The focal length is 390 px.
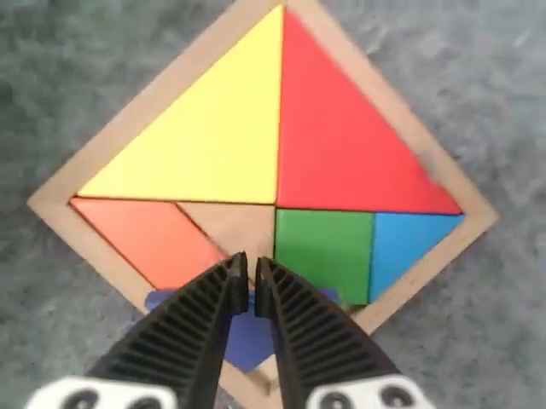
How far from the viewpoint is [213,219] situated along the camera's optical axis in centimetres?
14.8

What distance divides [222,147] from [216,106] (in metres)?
0.015

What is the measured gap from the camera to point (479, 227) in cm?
15.1

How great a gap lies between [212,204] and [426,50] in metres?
0.101

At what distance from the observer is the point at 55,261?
0.494 feet

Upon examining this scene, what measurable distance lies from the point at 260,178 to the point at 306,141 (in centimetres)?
2.2

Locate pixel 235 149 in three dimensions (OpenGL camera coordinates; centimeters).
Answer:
(-1.3, 1.9, -14.5)

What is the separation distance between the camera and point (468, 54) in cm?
15.1

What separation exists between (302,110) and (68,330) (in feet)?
0.410

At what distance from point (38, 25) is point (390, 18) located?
0.131 metres

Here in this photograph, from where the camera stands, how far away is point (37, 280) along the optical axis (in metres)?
0.151

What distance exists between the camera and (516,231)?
159 millimetres

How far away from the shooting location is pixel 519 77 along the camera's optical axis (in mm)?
153

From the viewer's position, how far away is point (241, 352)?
0.154 meters

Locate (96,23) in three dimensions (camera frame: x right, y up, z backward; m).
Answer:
(-0.063, 0.065, -0.143)

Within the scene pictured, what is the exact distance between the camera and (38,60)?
0.143m

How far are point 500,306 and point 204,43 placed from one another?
0.520 ft

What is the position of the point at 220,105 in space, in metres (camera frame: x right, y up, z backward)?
(-0.018, 0.035, -0.143)
